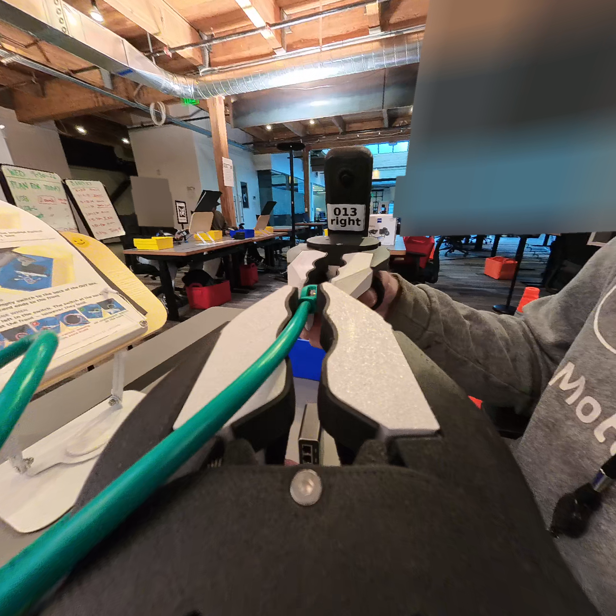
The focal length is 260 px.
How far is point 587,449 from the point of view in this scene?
0.715ft

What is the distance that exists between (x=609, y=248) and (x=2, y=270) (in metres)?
0.744

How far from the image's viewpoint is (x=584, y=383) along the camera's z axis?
0.240m

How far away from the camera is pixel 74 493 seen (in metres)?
0.342

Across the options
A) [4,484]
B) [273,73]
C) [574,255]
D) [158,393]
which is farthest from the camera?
[273,73]

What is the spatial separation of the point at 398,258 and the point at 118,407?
69.91 inches

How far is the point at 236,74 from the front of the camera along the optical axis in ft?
11.453

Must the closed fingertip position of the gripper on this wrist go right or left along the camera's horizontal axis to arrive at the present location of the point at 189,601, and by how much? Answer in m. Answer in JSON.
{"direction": "left", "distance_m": 0.017}

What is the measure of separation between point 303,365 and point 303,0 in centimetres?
463.9

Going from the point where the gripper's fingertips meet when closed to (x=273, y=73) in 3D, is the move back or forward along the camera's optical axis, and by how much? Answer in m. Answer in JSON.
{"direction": "forward", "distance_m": 3.214}

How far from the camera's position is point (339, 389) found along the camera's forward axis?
72mm

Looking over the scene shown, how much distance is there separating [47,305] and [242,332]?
44.1 centimetres

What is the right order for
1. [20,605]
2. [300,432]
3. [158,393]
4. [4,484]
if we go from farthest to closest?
[4,484] > [300,432] > [158,393] > [20,605]

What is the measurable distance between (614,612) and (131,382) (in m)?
0.714

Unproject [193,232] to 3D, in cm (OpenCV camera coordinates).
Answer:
(-120.0, -79.2, 272.0)

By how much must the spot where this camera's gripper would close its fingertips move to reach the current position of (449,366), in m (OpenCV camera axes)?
(0.185, 0.088, 0.196)

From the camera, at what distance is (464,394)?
0.234 feet

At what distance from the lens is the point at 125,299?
447 millimetres

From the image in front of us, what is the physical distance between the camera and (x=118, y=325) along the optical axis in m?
0.410

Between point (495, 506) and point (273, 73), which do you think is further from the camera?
point (273, 73)

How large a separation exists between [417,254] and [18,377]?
2.551 meters

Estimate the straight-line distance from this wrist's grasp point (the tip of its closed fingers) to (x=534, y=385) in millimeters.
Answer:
341

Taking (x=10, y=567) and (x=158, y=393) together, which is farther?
(x=158, y=393)

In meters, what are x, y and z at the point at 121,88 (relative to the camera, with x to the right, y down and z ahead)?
(-3.224, -3.783, 4.459)

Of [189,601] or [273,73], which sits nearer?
[189,601]

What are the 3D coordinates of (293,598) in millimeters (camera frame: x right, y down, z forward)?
(-2, 42, 37)

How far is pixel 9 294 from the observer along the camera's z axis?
1.131 feet
